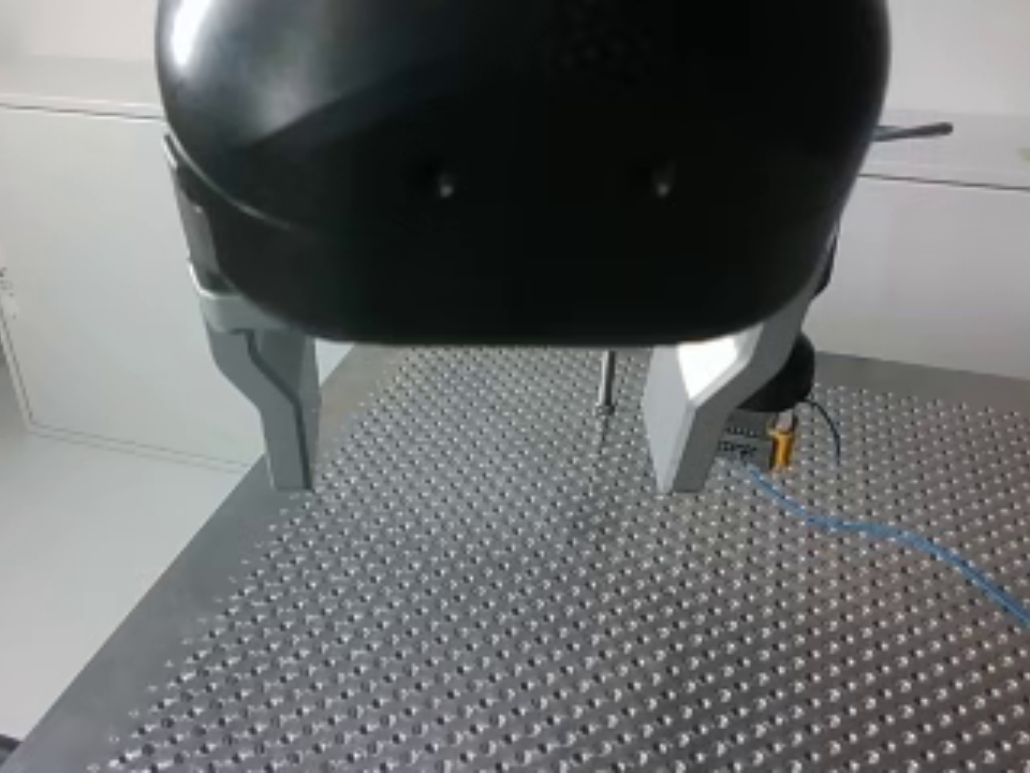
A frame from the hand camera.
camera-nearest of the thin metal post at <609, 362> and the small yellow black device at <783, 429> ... small yellow black device
